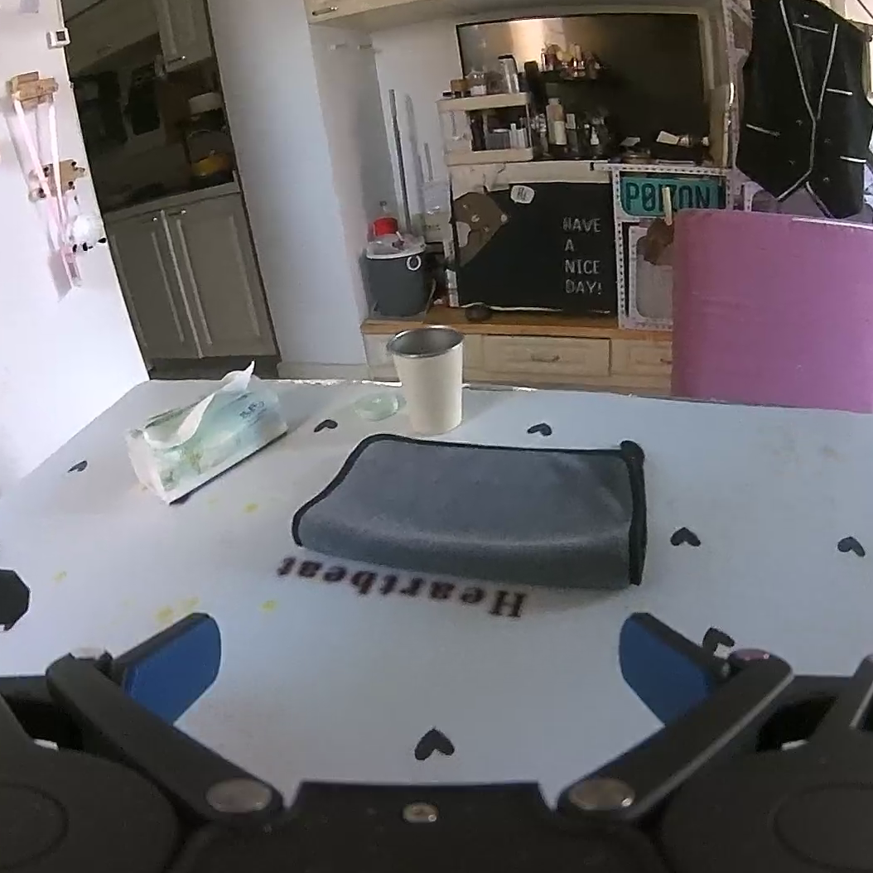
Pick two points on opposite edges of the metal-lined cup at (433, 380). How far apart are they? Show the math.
True size ≈ 6.8 cm
Endpoints: (399, 380), (462, 380)
Apparent size = 462 - 399 = 63 px
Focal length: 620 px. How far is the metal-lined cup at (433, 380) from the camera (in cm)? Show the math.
Distance from the camera = focal length · true size / apparent size = 620 · 6.8 / 63 = 66.9 cm
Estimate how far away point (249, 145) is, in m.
2.150
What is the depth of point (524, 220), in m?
2.087
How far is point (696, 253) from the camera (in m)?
1.643
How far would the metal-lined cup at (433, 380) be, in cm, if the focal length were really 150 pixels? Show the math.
Distance from the camera = focal length · true size / apparent size = 150 · 6.8 / 63 = 16.2 cm
